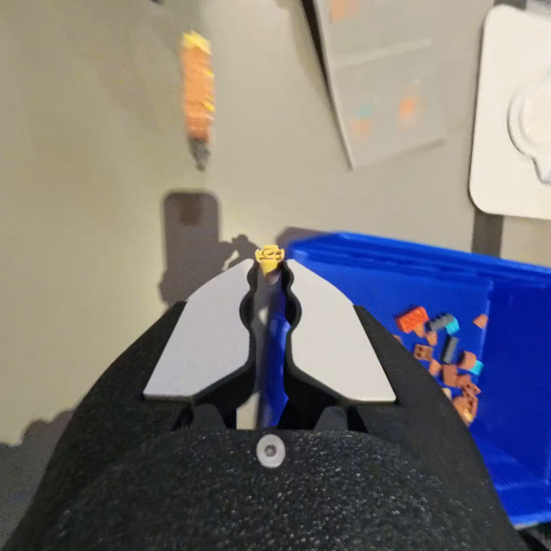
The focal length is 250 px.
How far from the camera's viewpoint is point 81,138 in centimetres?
20.4

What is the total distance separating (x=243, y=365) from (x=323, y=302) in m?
0.041

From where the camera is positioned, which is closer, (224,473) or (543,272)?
(224,473)

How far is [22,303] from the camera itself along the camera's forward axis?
20.1 cm

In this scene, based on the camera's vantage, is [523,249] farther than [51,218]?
Yes

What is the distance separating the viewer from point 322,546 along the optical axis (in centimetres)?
3.9

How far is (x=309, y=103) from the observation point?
0.248 meters

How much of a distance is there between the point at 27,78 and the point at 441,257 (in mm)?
346

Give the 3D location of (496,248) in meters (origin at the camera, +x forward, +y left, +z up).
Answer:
(0.318, -0.279, 0.033)

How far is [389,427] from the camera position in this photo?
5.8 cm

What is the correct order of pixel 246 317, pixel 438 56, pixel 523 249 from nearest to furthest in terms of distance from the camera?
pixel 246 317 < pixel 438 56 < pixel 523 249

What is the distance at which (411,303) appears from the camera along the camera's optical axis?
28.8cm

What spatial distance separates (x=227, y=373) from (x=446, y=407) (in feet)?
0.188

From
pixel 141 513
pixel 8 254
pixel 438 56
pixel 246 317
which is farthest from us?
pixel 438 56

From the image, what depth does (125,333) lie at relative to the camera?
0.221 meters

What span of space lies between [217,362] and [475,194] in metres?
0.361

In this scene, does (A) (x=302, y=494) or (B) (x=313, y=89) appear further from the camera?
(B) (x=313, y=89)

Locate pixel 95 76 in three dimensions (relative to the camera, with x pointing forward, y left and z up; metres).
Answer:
(0.204, 0.150, 0.164)

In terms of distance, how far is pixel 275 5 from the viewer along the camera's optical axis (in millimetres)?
234

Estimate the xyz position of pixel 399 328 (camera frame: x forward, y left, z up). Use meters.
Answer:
(0.286, -0.142, -0.062)

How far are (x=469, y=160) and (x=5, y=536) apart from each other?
59.5cm

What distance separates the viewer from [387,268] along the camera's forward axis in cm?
26.4

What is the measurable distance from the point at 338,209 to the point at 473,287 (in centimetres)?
20.1
